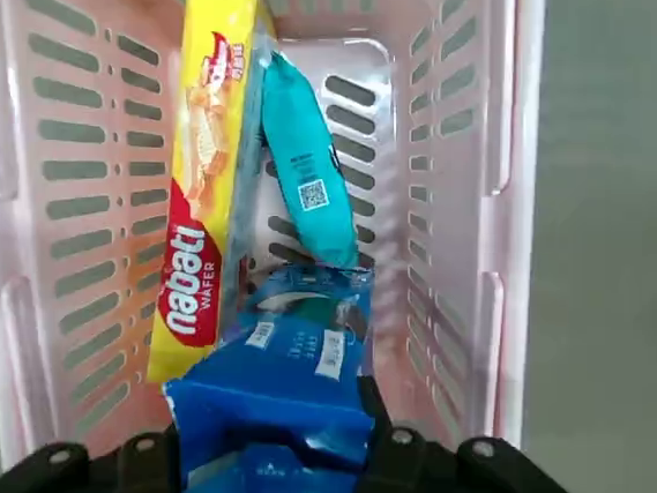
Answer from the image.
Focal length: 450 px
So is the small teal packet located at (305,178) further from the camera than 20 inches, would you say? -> No.
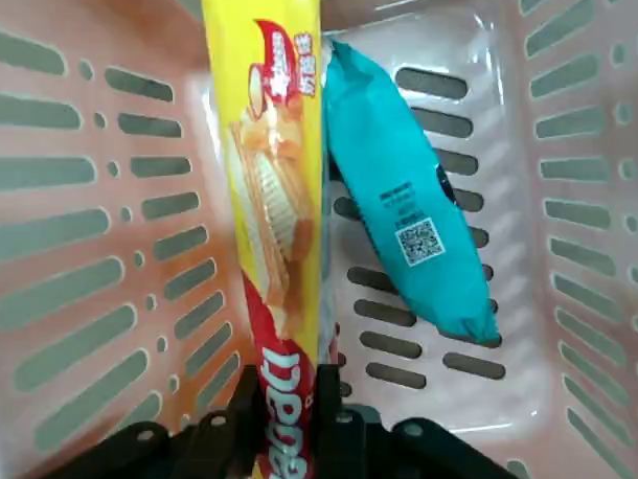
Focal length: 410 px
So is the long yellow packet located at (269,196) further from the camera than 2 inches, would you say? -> Yes.
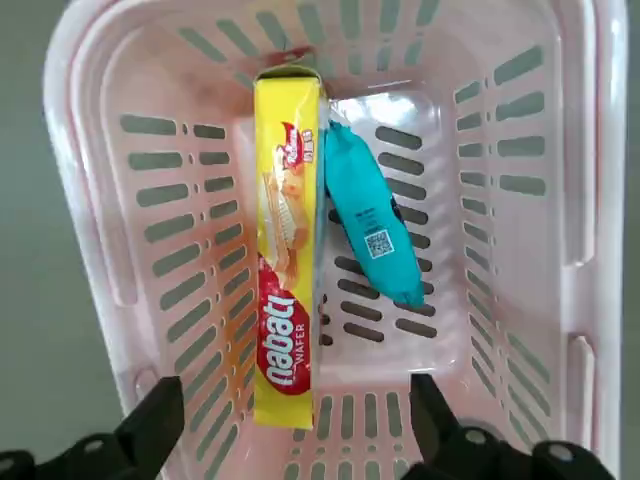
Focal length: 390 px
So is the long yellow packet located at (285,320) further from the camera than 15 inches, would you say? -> No.
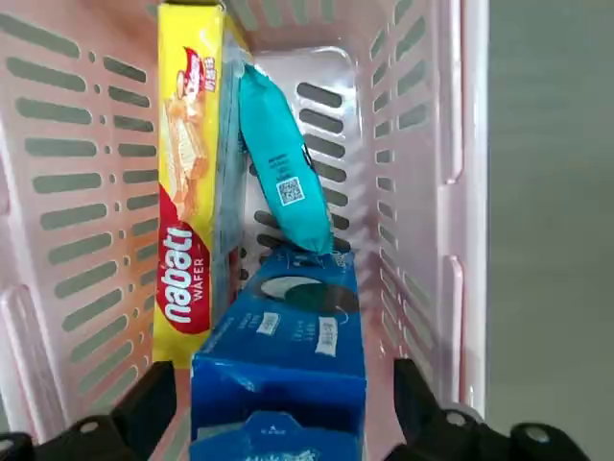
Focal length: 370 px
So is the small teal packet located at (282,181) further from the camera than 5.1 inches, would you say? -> Yes.
